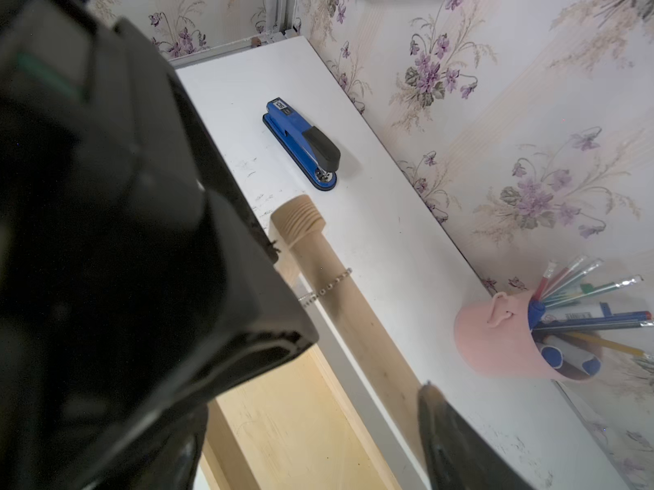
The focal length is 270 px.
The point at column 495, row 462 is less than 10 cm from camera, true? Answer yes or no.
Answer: Yes
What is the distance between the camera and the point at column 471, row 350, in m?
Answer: Roughly 0.377 m from the viewpoint.
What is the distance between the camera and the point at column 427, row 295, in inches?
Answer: It's 16.3 in away.
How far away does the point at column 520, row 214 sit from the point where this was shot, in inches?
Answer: I'd estimate 15.2 in.
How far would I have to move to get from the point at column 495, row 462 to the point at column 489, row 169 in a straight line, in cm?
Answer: Straight line: 39.9 cm.
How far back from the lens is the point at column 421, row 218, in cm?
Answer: 45.7 cm or so.
